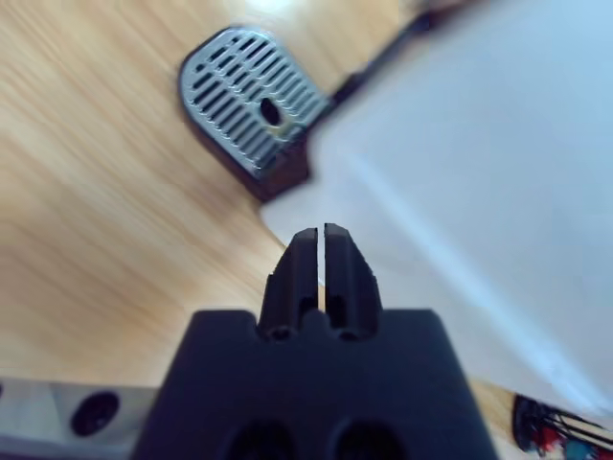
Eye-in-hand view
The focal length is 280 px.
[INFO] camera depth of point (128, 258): 0.18 meters
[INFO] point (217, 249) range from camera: 0.20 meters
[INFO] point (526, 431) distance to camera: 0.36 meters
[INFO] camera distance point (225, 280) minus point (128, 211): 0.03 meters
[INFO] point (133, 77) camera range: 0.18 meters
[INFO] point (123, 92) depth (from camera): 0.17 meters
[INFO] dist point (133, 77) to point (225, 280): 0.14 meters
